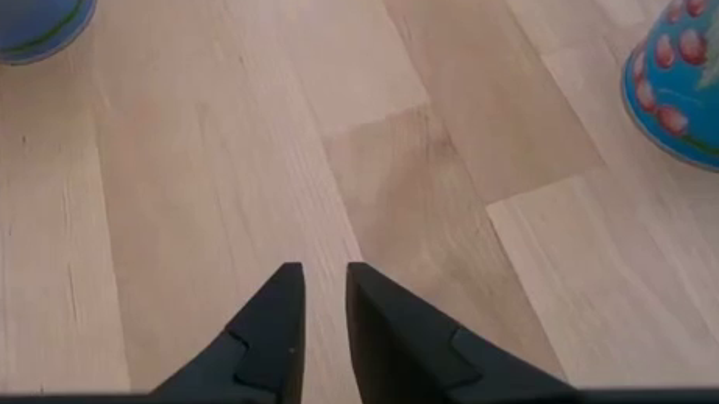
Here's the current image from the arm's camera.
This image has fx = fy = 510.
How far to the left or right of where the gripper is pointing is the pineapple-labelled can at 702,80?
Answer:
right: 11.9 cm
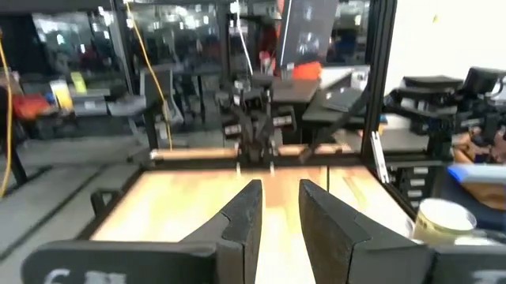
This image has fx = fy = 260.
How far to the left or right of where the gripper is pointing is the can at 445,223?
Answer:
right: 25.6 cm
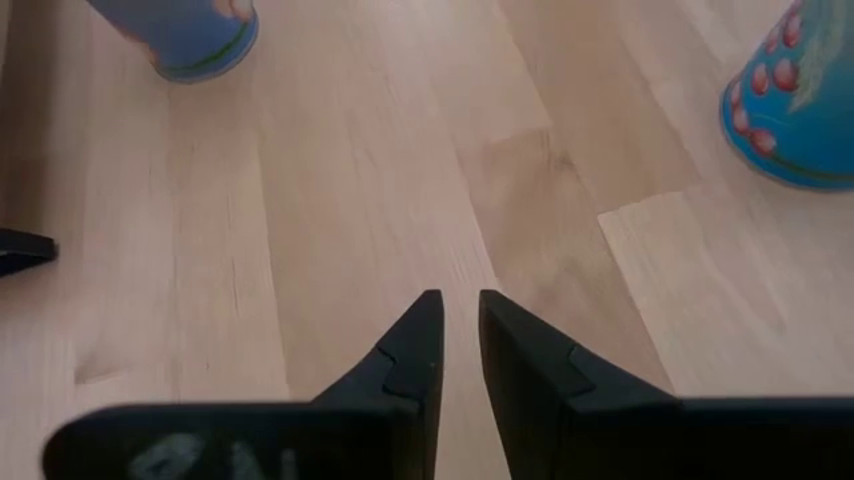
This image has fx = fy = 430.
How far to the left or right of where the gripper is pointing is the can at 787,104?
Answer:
right: 11.8 cm
